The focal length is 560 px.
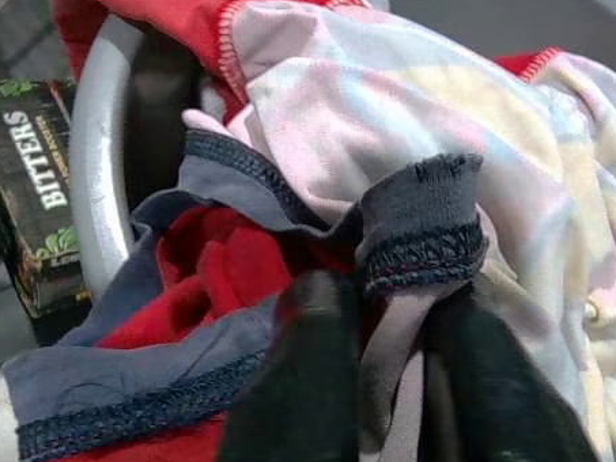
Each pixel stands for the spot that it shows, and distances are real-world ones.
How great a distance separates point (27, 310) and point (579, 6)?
25.21 inches

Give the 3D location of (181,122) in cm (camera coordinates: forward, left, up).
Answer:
(20.8, 4.6, 3.9)

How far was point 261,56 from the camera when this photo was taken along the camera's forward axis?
0.162m

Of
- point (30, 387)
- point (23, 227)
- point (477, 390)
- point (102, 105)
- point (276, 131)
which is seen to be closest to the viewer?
point (477, 390)

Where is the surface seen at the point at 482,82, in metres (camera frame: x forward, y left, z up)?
(0.156, -0.050, 0.042)

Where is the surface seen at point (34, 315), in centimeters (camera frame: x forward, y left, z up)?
(66.1, 31.9, -10.1)

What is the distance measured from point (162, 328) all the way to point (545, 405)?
0.320 feet

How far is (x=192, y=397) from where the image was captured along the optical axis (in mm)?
110

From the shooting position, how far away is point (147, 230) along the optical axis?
0.528 ft

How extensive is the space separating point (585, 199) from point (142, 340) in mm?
134

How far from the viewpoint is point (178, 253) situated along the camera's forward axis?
16.3cm

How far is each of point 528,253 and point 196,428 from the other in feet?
0.256

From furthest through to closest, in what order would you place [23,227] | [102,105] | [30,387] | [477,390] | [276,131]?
[23,227] > [102,105] > [276,131] > [30,387] > [477,390]

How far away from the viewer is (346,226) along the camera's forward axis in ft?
0.384

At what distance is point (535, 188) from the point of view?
12.6 cm

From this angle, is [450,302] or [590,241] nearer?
[450,302]

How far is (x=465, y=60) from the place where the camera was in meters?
0.160

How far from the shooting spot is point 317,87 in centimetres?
14.6

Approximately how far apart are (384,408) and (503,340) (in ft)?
0.070

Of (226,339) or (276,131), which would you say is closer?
(226,339)

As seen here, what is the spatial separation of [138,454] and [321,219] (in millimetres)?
66

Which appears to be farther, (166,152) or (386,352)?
(166,152)

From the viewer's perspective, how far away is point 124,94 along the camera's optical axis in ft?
0.613
